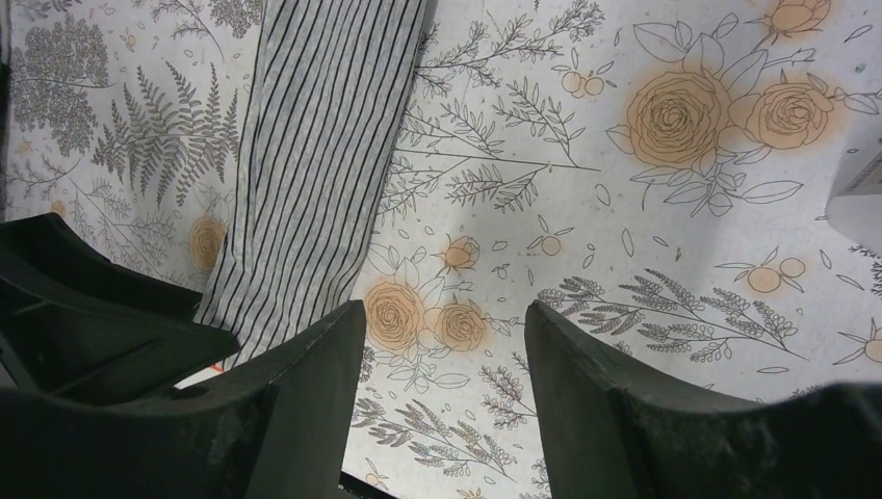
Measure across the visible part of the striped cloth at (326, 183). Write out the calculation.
Actual span: about 7.8 cm
Endpoints: (240, 164), (379, 195)
Span in the image = sqrt((379 - 240)^2 + (195 - 164)^2) = 142 px
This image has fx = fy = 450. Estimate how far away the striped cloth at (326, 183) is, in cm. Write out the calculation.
Depth = focal length * actual span / span in the image = 450 * 7.8 / 142 = 24.7 cm
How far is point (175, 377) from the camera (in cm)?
22.7
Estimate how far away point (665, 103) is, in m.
0.194
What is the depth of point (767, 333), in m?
0.187
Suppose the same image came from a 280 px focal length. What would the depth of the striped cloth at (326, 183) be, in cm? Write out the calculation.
Depth = focal length * actual span / span in the image = 280 * 7.8 / 142 = 15.4 cm
